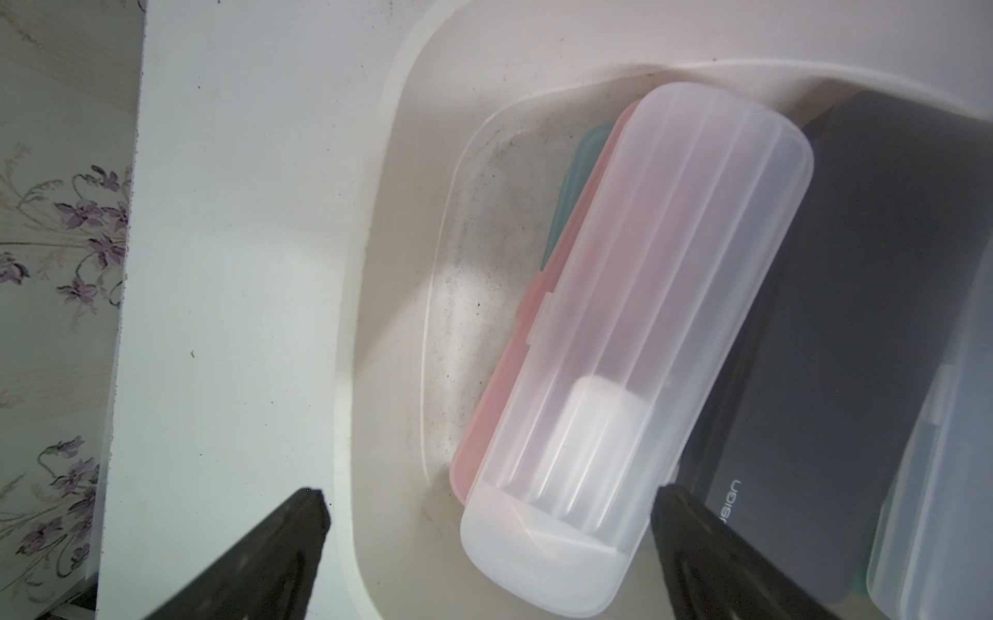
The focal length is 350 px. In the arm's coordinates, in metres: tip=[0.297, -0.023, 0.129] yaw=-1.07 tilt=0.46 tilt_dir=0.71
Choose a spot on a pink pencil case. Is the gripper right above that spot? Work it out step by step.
Pink pencil case: pixel (481, 429)
Where the gripper would land: (506, 424)
Gap right in the picture ≈ -0.014 m
Gap up in the picture ≈ -0.006 m
Picture right, in the arm's axes = (cos(yaw), sin(yaw)) = (cos(-1.07), sin(-1.07)) = (0.480, -0.877)
Picture up, in the arm's axes = (-sin(yaw), cos(yaw)) = (0.877, 0.480)
Move = gap right * picture right + gap up * picture up = -0.014 * (0.480, -0.877) + (-0.006) * (0.877, 0.480) = (-0.012, 0.009) m
Goal = tip + move = (0.297, -0.023) + (-0.012, 0.009) = (0.285, -0.014) m
Length of the move = sqrt((-0.012)^2 + 0.009^2) = 0.015 m
Lined up (within 0.02 m)? 0.015 < 0.02, so yes
